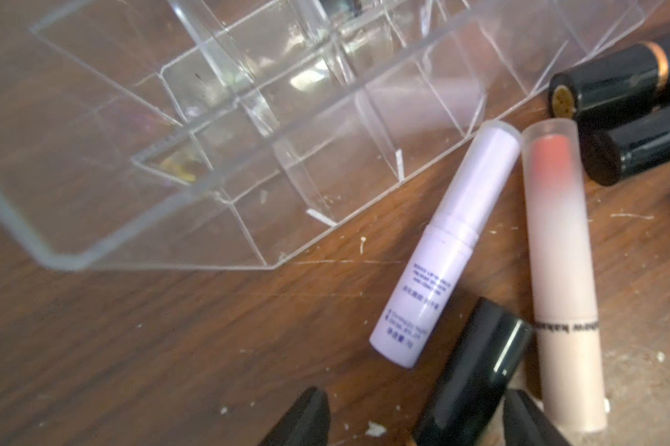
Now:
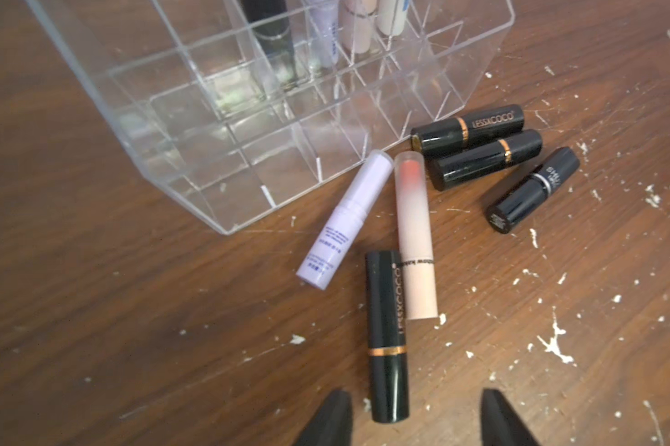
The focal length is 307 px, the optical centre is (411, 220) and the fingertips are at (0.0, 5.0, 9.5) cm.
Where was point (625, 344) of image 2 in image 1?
out of view
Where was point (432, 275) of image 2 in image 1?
[597, 351]
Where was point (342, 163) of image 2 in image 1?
[435, 147]
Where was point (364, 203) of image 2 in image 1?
[473, 219]
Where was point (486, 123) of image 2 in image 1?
out of view
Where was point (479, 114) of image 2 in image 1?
out of view
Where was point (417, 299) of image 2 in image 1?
[570, 396]
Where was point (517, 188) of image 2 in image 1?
out of view
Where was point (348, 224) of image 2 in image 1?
[448, 259]
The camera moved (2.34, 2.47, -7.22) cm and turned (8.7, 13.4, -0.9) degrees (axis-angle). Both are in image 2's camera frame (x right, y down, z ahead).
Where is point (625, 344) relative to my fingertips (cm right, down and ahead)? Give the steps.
Match in image 1: out of view, so can't triangulate
Depth by eye ≈ 20.8 cm
Right of the camera ≈ 14.5 cm
Down from the camera ≈ 7.8 cm
From the fingertips = (right, down, depth) − fingertips = (14.5, 7.8, 20.8) − (0.0, 5.0, 9.5) = (14.5, 2.8, 11.3) cm
Would the fingertips close on that exact spot? no
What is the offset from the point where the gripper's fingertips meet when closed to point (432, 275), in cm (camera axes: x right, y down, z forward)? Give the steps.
Match in image 1: (597, 351)
Lens distortion: small
Corrected for the turn = (597, 351) rotated by (-8.7, -13.4, 0.9) degrees = (517, 395)
Shift in y = 395 − 275 = 120 px
Pixels from centre = 395 − 220 = 175 px
Depth = (focal length × move down − pixels from centre × move ahead) ÷ shift = (307 × 2.47 − 175 × (-7.22)) ÷ 120 = (758.29 − (-1263.5)) ÷ 120 = 2021.79 ÷ 120 = 16.8 cm
Right of the camera ≈ 1.1 cm
Down from the camera ≈ 2.8 cm
From the fingertips = (right, down, depth) − fingertips = (1.1, 2.8, 16.8) − (0.0, 5.0, 9.5) = (1.1, -2.2, 7.3) cm
Would the fingertips close on that exact spot? no
